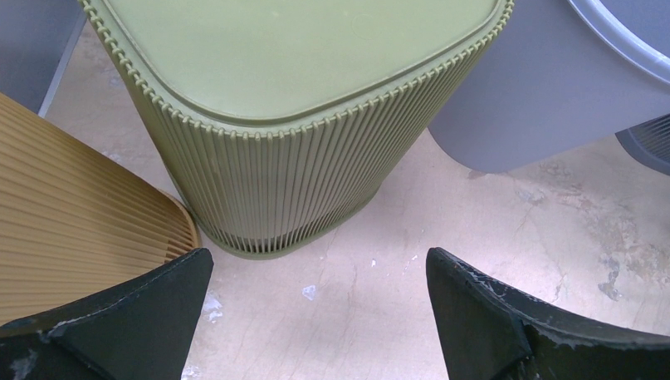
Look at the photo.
- For this photo, is the spot at column 347, row 177 or the spot at column 461, row 326 closer to the camera?
- the spot at column 461, row 326
- The spot at column 410, row 136 is how far from the camera?
- about 250 mm
- In the actual world, the spot at column 347, row 177 is how far from the spot at column 410, row 136?
- about 53 mm
- please estimate depth for the spot at column 563, row 38
- about 265 mm
- Relative to the camera, is the spot at column 436, row 175 nearer than the spot at column 143, row 340? Reply YES or NO.
- NO
- I need to know if the spot at column 28, row 27 is closer than 200 mm to the camera. Reply YES or NO.
- NO
